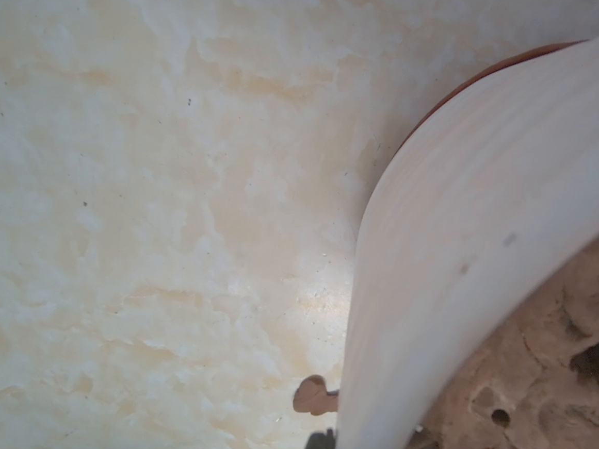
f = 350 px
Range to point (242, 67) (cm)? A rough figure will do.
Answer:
I'd say 20 cm.
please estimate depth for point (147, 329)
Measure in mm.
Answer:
It's roughly 265 mm from the lens.
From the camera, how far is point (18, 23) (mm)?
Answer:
Estimated at 209 mm.
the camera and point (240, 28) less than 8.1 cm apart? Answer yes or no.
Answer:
no
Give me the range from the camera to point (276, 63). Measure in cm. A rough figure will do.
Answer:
Close to 19 cm.
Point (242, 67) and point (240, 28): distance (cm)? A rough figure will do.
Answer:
I'd say 2 cm.
